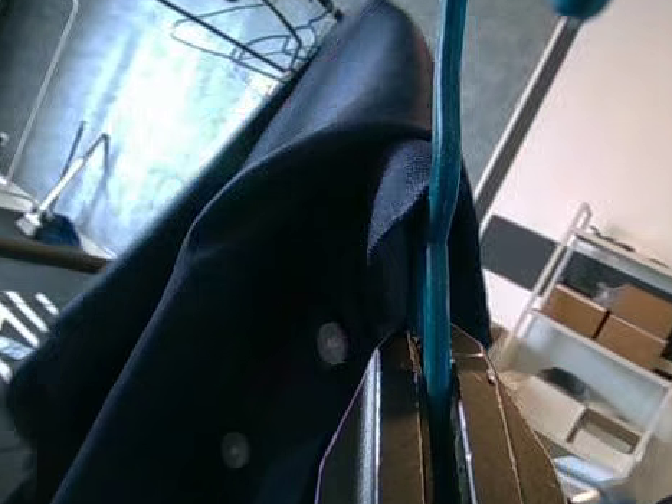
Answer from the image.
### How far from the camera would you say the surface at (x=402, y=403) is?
Approx. 7.6 cm

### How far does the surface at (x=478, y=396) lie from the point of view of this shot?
Approx. 7.8 cm

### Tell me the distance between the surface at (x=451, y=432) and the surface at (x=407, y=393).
Approx. 0.7 cm

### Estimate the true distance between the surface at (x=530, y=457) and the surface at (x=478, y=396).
Approx. 1.1 cm

